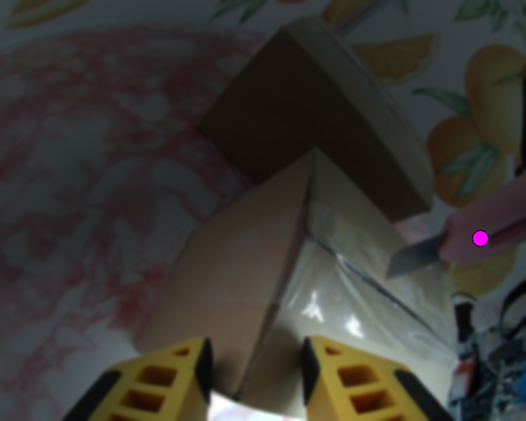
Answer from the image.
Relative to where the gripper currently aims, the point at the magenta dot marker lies 6.3 centimetres to the right and 5.2 centimetres up.
